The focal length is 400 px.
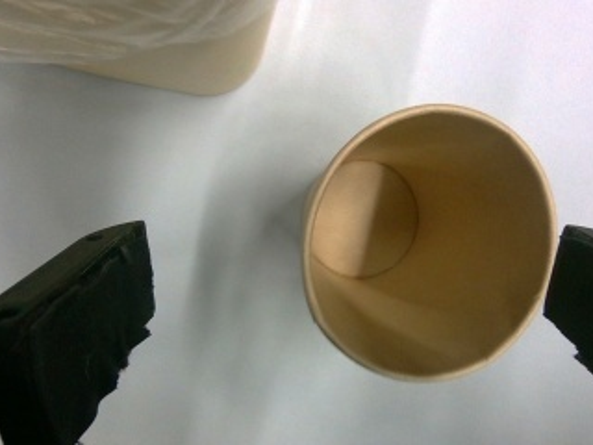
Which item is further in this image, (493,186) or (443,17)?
(443,17)

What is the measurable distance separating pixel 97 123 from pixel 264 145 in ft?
0.23

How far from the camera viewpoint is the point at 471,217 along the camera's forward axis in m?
0.14

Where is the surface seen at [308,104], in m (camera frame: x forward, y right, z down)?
(0.179, 0.006, -0.052)

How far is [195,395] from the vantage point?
0.19 meters

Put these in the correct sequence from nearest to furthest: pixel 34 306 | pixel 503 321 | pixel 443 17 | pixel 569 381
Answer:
pixel 34 306 < pixel 503 321 < pixel 443 17 < pixel 569 381

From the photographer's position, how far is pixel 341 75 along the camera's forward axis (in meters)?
0.18

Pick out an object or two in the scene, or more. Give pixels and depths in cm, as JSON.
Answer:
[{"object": "upright paper cup", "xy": [432, 238], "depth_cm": 17.1}]

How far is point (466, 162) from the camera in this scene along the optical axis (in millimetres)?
130

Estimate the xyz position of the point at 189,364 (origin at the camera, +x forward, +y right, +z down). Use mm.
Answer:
(185, -48, 65)

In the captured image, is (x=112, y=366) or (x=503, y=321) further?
(x=503, y=321)

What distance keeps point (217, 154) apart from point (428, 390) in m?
0.15

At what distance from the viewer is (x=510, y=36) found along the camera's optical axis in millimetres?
186

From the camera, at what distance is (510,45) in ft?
0.61

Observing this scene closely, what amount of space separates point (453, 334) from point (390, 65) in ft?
0.40

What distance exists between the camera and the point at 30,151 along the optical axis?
0.17m

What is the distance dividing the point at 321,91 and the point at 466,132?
0.08 m

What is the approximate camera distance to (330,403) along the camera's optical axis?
0.639ft
